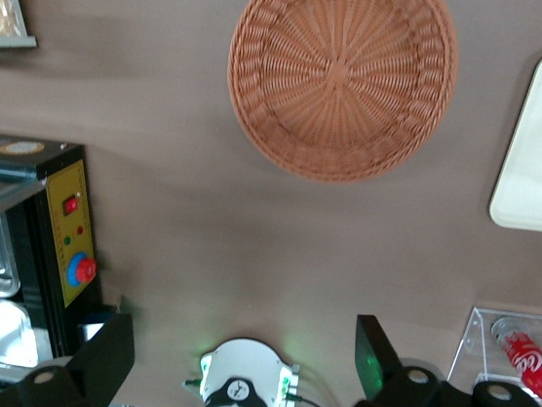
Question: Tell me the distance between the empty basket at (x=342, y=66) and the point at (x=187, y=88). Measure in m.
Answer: About 0.233 m apart.

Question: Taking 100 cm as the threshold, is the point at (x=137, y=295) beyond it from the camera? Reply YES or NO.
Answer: NO.

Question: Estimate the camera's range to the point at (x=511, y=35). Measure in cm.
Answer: Around 49.3 cm.

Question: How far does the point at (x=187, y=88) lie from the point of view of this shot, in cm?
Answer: That's 57.4 cm.

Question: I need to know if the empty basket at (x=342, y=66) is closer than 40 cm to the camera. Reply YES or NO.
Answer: NO.

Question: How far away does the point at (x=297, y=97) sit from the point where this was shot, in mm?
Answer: The point at (x=297, y=97) sits about 548 mm away.

